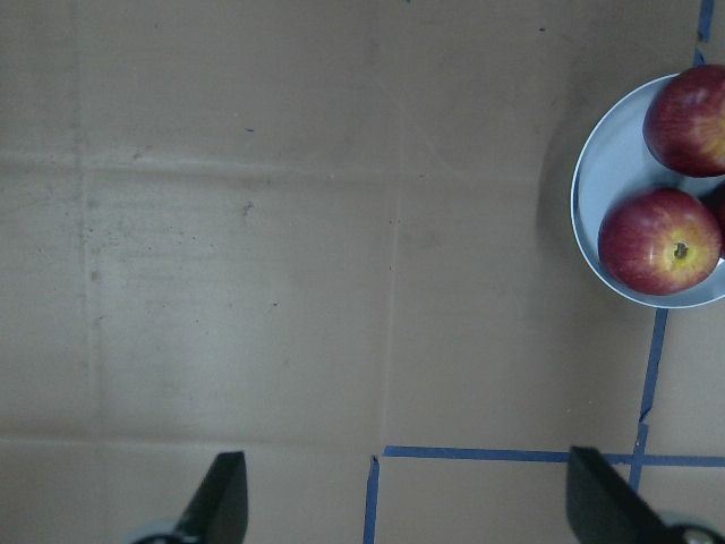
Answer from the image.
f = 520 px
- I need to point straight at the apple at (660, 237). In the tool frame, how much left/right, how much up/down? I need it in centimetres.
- right 19.2 centimetres, up 6.3 centimetres
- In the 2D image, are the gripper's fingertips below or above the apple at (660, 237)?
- below
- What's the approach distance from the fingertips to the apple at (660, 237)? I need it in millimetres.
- roughly 208 millimetres
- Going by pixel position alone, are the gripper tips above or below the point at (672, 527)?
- above
